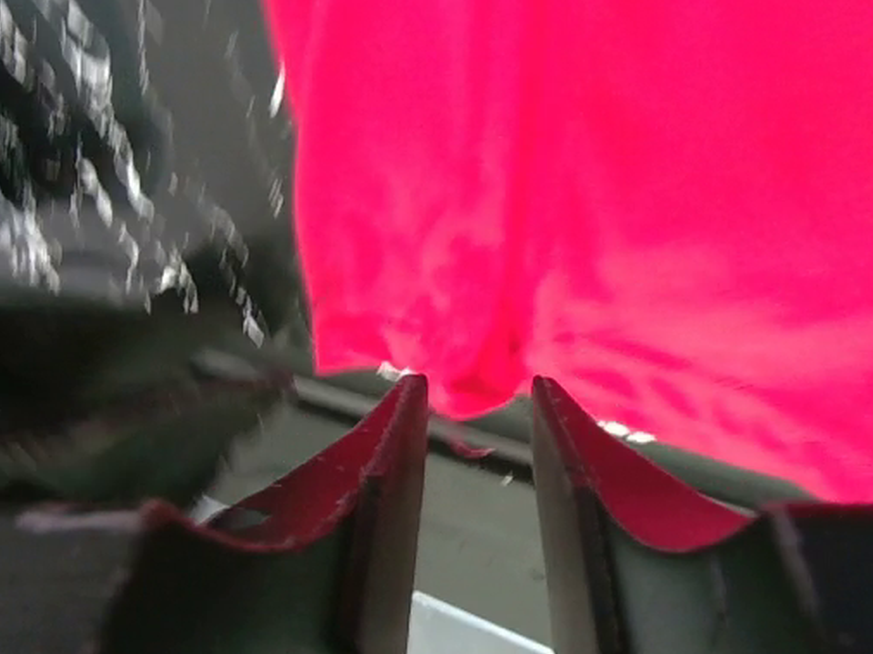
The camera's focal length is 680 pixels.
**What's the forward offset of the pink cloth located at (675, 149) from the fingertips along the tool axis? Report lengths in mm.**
66

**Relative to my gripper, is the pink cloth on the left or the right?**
right

